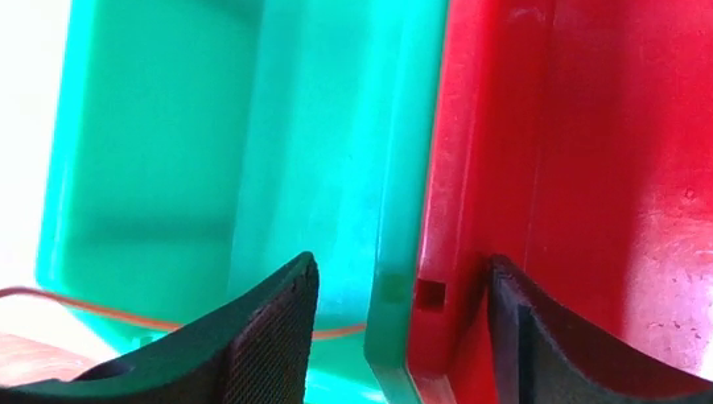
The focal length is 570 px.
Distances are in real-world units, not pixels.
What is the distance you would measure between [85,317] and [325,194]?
0.296 ft

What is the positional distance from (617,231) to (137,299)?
0.538 ft

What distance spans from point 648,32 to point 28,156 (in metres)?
0.298

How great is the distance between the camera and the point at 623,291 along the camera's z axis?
6.83 inches

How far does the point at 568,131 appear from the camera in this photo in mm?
183

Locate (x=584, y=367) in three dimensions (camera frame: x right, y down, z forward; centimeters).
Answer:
(3.0, 2.2, 7.2)

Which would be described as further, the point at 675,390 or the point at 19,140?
the point at 19,140

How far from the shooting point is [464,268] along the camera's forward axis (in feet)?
0.412

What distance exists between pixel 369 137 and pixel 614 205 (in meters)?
0.093

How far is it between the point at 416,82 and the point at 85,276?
0.409 ft

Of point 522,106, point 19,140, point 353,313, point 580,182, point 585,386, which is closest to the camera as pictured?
point 585,386

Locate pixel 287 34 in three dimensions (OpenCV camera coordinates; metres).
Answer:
(-0.027, -0.068, 0.236)

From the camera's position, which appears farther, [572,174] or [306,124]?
[306,124]

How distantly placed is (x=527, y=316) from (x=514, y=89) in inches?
2.91

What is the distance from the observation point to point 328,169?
0.225 meters

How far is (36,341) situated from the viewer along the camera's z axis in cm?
30.3

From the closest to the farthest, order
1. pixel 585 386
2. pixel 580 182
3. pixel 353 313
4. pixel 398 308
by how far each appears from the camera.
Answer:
pixel 585 386, pixel 398 308, pixel 580 182, pixel 353 313

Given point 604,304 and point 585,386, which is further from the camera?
point 604,304

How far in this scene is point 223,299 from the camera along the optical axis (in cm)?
24.4

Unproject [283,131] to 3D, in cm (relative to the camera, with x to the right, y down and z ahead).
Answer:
(-2.9, -2.9, 23.5)

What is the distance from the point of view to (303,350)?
130mm

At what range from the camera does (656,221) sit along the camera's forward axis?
17.0 centimetres

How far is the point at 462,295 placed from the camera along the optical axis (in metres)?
0.126
